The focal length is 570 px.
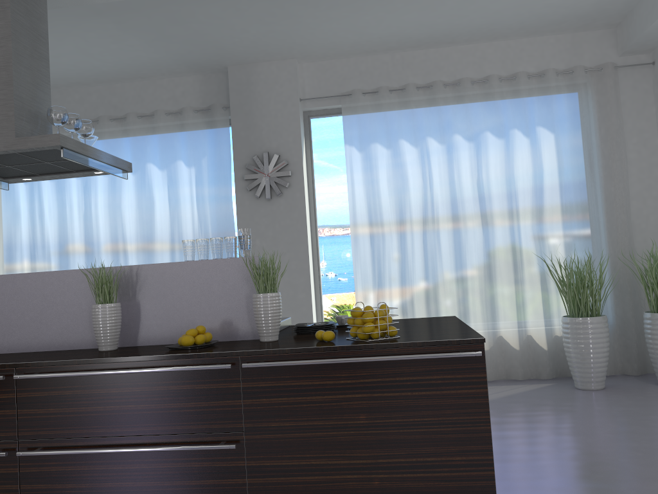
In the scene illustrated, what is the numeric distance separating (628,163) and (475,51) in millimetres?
1931

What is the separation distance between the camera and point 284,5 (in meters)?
4.87

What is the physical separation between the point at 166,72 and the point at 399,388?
4939mm

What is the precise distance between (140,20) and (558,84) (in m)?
4.08

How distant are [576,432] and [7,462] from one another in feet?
11.2

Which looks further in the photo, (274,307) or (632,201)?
(632,201)

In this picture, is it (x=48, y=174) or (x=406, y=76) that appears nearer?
(x=48, y=174)

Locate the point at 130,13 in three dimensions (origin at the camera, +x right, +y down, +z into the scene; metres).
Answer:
(-1.69, -1.98, 4.84)

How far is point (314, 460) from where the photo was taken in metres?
2.53

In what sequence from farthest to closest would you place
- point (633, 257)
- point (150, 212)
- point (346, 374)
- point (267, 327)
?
point (150, 212) → point (633, 257) → point (267, 327) → point (346, 374)

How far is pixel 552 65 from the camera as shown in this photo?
5893 mm

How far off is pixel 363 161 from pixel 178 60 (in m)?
2.18

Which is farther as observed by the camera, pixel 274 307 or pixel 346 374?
pixel 274 307

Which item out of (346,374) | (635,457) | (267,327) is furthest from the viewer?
(635,457)

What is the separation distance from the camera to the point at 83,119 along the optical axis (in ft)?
12.5

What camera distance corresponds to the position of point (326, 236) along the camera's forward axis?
6.22m

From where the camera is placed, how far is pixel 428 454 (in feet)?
8.10

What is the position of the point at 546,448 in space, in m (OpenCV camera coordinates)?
(1.36, 1.26, 3.57)

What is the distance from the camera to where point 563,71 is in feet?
19.2

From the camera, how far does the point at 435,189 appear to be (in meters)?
5.93

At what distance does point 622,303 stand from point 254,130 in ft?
13.6

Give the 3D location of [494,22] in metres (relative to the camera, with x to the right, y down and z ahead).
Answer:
(1.60, -2.16, 5.50)

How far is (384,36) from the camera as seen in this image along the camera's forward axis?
5645 mm
